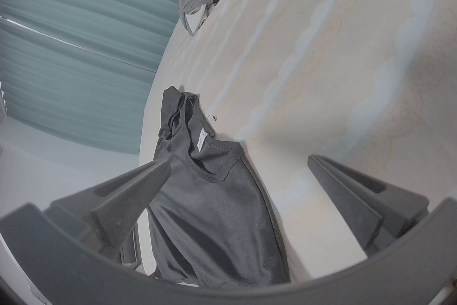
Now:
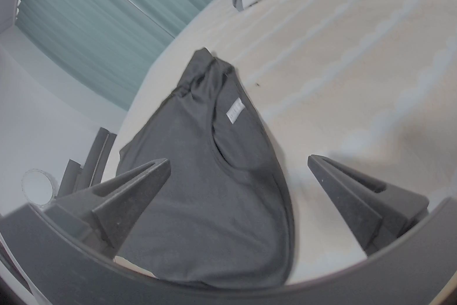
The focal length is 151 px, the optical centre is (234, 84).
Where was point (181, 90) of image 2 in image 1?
[164, 132]
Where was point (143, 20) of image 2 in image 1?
[121, 67]
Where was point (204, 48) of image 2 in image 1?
[171, 86]
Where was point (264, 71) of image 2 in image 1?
[218, 100]
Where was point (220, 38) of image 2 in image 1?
[184, 69]
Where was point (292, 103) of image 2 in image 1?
[242, 132]
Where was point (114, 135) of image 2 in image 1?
hidden
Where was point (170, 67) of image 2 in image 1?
[157, 106]
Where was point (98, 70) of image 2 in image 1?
[99, 128]
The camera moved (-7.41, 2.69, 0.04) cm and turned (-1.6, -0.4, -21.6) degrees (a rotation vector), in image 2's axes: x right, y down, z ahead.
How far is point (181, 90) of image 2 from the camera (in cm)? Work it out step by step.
Same point in image 1: (164, 132)
Lens distortion: too large to triangulate
Depth by eye ≈ 36.8 cm
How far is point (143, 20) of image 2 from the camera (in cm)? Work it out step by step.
Same point in image 1: (121, 67)
Lens distortion: too large to triangulate
Depth by eye ≈ 144.1 cm
